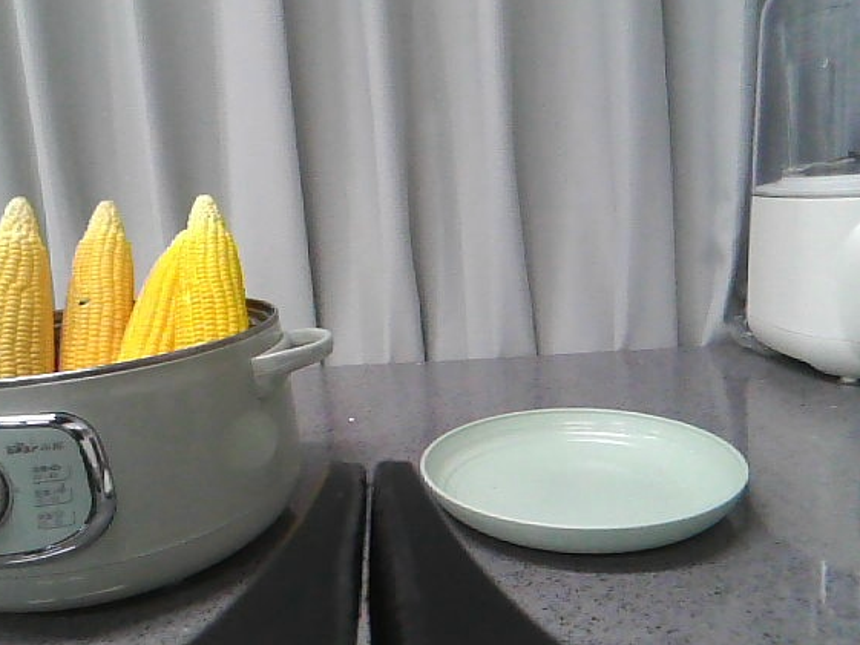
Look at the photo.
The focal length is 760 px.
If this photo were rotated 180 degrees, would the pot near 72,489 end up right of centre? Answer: Yes
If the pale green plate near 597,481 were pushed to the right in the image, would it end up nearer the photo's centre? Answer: No
